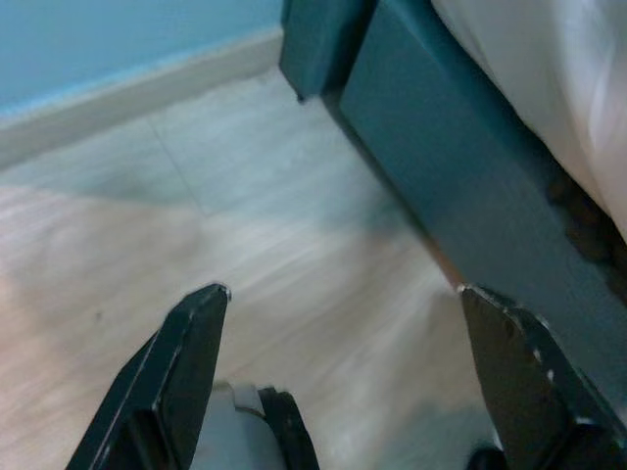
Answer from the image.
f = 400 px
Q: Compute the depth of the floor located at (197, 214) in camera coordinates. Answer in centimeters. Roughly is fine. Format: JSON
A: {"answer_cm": 52}
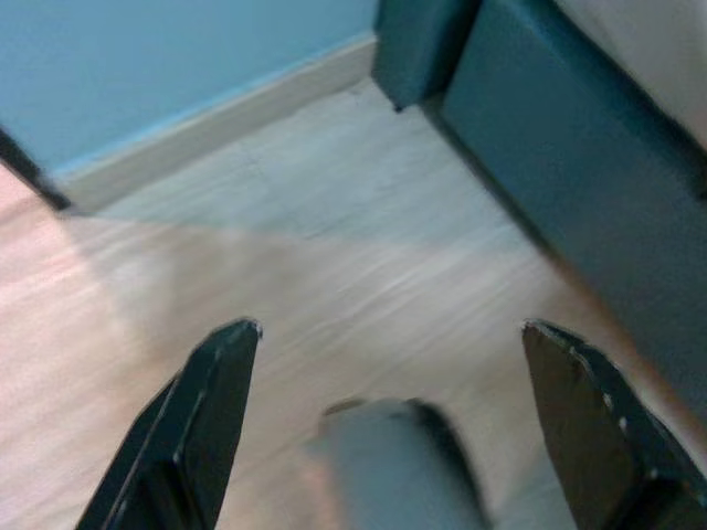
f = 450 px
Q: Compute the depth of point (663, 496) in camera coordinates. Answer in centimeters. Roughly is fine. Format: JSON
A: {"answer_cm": 6}
